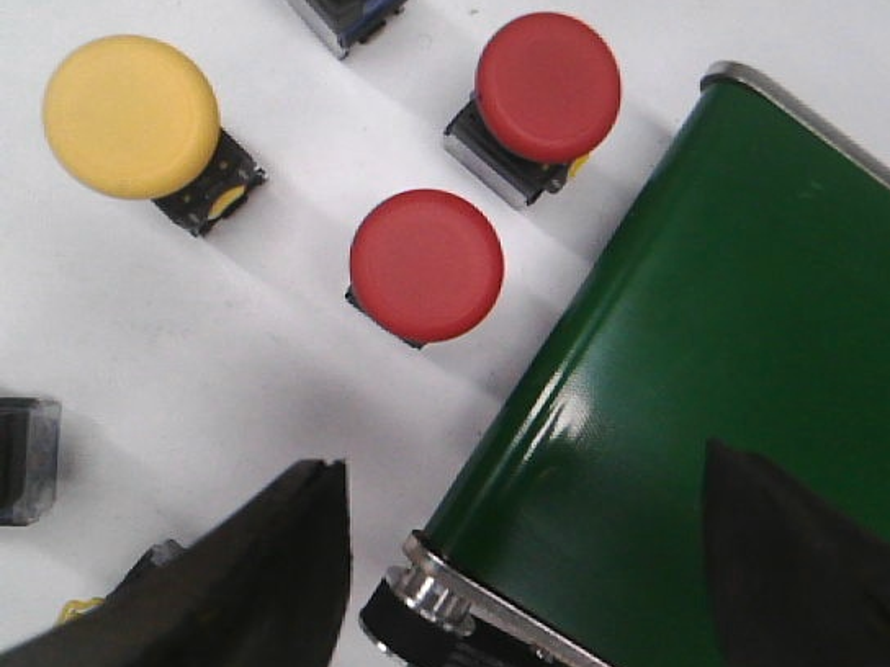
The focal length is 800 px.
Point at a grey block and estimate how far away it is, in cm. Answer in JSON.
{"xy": [25, 458], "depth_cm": 23.0}
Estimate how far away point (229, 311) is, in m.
0.264
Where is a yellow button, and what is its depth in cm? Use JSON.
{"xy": [131, 115], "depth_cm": 18.9}
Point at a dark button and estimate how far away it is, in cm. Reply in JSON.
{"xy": [341, 0], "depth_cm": 23.6}
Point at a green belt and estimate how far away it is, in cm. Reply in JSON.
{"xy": [786, 344], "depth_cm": 22.4}
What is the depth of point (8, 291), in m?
0.252
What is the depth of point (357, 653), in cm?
27.0
